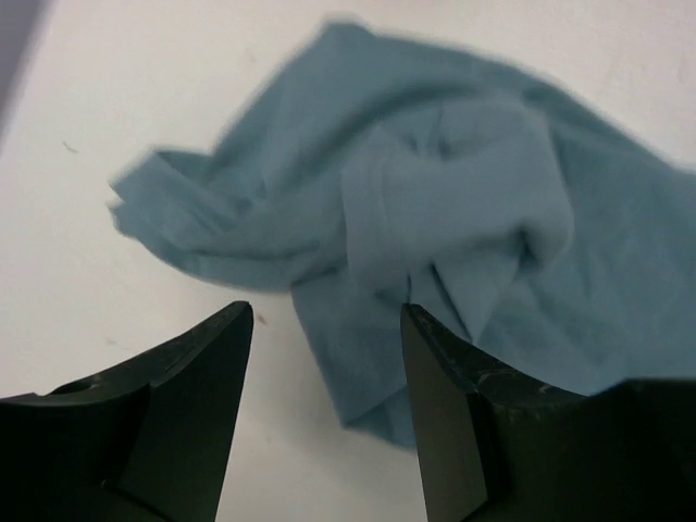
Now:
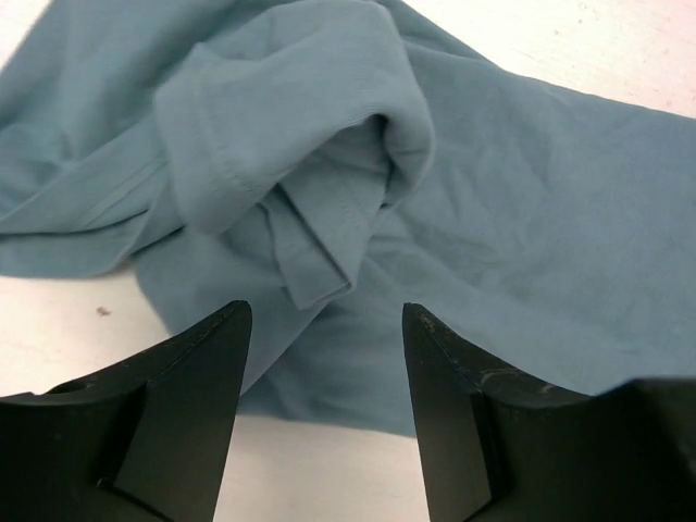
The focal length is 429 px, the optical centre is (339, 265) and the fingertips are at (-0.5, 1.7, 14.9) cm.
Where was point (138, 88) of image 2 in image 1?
[325, 152]
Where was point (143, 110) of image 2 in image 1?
[325, 169]
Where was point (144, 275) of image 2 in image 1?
[298, 297]
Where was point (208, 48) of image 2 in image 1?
[382, 128]
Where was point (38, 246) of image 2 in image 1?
[227, 262]
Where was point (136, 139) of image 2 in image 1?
[317, 193]
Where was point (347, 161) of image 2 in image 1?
[488, 244]
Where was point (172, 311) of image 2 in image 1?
[315, 331]
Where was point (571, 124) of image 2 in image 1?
out of view
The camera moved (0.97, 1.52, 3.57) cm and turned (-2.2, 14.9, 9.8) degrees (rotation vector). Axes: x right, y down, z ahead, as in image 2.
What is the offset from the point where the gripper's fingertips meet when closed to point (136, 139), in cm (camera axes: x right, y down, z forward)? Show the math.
In image 1: (317, 193)
Lens distortion: small
Without the rotation = (317, 193) rotated by (2.2, -14.9, -9.8) degrees = (186, 187)
Disparity in x = 186 − 136 = 50 px
Pixels from centre = 186 − 339 = -153 px
Depth = (focal length × move right − pixels from centre × move ahead) / disparity = (429 × 0.97 − (-153) × 3.57) / 50 = (416.13 − (-546.21)) / 50 = 962.34 / 50 = 19.2 cm
Right of the camera = (x − centre x) × depth / focal length = (136 − 339) × 19.2 / 429 = -9.1 cm
Down from the camera = (y − centre y) × depth / focal length = (139 − 265) × 19.2 / 429 = -5.6 cm
From the fingertips = (right, down, depth) − fingertips = (-9.1, -5.6, 19.2) − (-0.5, 1.7, 14.9) = (-8.6, -7.3, 4.3) cm
Between the fingers? no
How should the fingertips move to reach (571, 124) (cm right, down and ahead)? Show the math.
In image 1: out of view, so can't triangulate
Depth by eye ≈ 22.9 cm
Right of the camera = (x − centre x) × depth / focal length = (571 − 339) × 22.9 / 429 = 12.4 cm
Down from the camera = (y − centre y) × depth / focal length = (124 − 265) × 22.9 / 429 = -7.5 cm
From the fingertips = (right, down, depth) − fingertips = (12.4, -7.5, 22.9) − (-0.5, 1.7, 14.9) = (12.9, -9.2, 8.0) cm
Between the fingers? no
